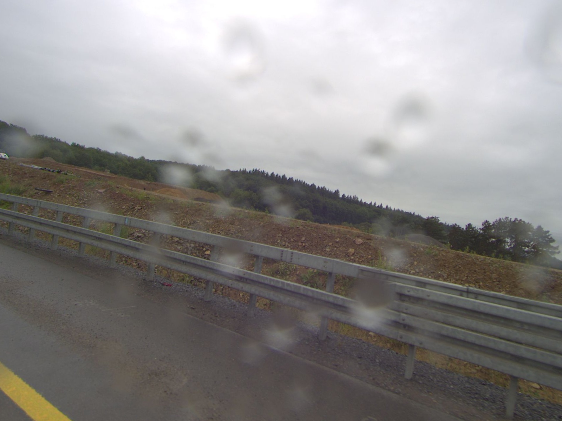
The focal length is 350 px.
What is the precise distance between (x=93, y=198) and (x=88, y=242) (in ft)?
50.4

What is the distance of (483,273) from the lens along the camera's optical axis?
404 inches

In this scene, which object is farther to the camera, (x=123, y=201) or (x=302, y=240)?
(x=123, y=201)

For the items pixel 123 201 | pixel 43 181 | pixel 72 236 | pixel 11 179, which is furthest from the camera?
pixel 11 179

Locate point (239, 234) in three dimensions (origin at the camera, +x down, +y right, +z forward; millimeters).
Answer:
(958, -1725, 14575)

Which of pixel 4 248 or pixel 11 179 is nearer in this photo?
pixel 4 248

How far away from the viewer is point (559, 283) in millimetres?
9203

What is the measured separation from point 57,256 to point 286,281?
6.29 metres

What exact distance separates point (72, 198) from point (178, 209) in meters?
8.76

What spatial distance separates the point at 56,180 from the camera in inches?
1044

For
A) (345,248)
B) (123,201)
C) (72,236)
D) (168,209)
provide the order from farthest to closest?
(123,201), (168,209), (345,248), (72,236)

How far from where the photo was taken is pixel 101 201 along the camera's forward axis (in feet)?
69.2

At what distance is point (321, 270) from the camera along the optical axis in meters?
4.76

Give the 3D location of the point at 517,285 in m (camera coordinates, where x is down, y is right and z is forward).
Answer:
(2.06, 6.78, 9.50)

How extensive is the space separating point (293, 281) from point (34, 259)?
693 centimetres

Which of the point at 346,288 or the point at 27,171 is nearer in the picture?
the point at 346,288

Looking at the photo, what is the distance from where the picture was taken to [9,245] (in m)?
9.13

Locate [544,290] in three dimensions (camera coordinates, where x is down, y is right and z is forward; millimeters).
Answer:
(2140, 7335, 9154)

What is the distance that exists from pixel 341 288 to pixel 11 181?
2659cm

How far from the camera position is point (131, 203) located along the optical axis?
66.3 ft

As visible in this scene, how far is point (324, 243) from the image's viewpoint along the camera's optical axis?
1290cm

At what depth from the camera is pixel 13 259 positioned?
7.22 meters

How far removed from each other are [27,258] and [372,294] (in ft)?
28.9
